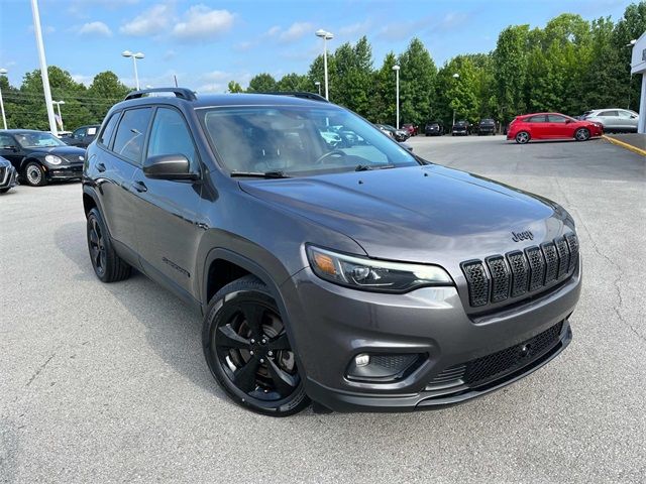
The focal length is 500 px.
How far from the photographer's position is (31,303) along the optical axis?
4.82 meters

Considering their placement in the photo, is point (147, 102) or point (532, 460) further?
point (147, 102)

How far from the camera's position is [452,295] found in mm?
2193

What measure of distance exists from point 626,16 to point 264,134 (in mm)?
68309

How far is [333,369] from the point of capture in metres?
2.26

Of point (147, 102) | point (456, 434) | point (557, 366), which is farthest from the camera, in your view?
point (147, 102)

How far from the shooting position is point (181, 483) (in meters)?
2.33

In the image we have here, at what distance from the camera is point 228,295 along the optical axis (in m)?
2.76

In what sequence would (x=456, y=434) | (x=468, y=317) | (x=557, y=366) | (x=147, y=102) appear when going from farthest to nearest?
(x=147, y=102)
(x=557, y=366)
(x=456, y=434)
(x=468, y=317)

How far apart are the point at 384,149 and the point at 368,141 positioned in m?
0.14

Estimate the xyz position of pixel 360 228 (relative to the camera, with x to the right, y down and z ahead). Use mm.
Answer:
(175, -63, 2322)

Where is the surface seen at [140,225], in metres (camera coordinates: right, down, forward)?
(-1.44, -0.13, 3.98)

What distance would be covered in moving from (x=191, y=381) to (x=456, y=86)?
66.5 metres

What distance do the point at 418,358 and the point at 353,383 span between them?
0.31 metres

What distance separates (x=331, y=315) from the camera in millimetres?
2215

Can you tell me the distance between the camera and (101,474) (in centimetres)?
241

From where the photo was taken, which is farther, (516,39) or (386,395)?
(516,39)

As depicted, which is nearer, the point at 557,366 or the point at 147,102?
the point at 557,366

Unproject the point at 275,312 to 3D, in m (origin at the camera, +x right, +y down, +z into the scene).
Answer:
(-0.24, 0.36, 2.57)

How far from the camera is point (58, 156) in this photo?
14.6m

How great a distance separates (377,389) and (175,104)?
8.38 feet

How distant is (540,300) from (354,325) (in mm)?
999

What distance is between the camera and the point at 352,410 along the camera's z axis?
2285 mm
